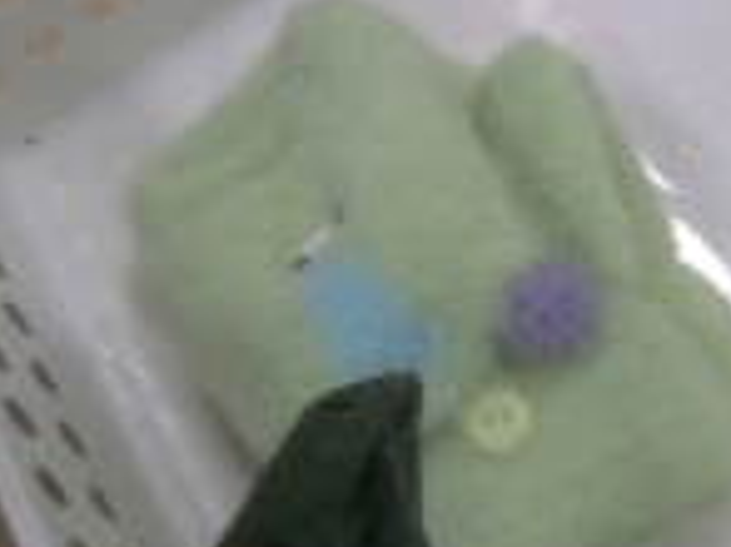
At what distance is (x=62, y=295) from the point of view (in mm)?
256

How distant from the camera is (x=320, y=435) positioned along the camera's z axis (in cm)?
9.1

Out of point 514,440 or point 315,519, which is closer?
point 315,519

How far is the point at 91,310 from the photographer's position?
0.829 feet

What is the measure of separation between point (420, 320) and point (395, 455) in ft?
0.267

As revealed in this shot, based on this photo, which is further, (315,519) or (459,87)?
(459,87)

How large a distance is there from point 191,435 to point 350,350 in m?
0.071

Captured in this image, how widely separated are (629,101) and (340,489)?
174 mm

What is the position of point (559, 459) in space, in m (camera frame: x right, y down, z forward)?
(0.031, 0.030, 0.168)

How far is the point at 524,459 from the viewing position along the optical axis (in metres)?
0.171

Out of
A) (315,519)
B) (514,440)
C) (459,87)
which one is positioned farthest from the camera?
(459,87)

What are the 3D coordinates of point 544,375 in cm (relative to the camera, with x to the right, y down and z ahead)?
(2.9, 1.6, 17.3)

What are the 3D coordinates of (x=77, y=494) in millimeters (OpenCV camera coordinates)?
(-50, 40, 201)

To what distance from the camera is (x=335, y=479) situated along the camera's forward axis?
82 mm

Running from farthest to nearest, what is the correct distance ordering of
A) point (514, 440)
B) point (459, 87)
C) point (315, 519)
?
point (459, 87)
point (514, 440)
point (315, 519)

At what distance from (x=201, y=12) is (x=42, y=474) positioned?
12.4 cm

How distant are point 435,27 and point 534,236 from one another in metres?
0.097

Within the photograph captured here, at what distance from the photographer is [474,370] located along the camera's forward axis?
0.567 feet

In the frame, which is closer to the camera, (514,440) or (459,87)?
(514,440)

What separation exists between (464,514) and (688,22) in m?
0.128

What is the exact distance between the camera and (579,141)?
18.3 centimetres

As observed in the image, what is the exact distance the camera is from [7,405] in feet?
0.665

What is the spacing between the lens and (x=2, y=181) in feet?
0.893
